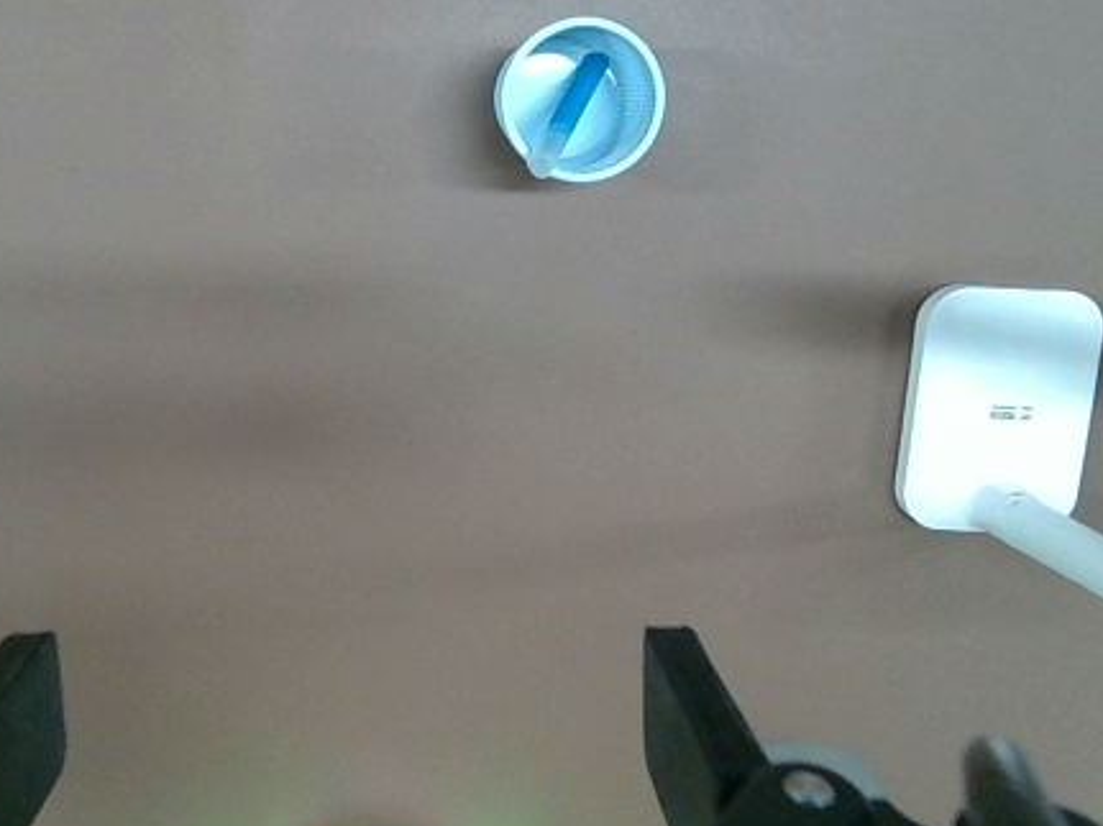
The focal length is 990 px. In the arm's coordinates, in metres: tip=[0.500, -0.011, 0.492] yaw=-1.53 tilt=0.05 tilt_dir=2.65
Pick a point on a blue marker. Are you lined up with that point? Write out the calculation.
Blue marker: at (546, 154)
Where the gripper would land: (412, 257)
Gap right in the picture ≈ 0.079 m
Gap up in the picture ≈ 0.069 m
Picture right, in the arm's axes = (cos(yaw), sin(yaw)) = (cos(-1.53), sin(-1.53)) = (0.041, -0.999)
Picture up, in the arm's axes = (-sin(yaw), cos(yaw)) = (0.999, 0.041)
Move = gap right × picture right + gap up × picture up = 0.079 × (0.041, -0.999) + 0.069 × (0.999, 0.041) = (0.072, -0.076) m
New position = tip + move = (0.500, -0.011) + (0.072, -0.076) = (0.572, -0.087) m
Length of the move = √(0.072² + (-0.076)²) = 0.105 m
Lined up (within 0.02 m)? 0.105 ≥ 0.02, so no
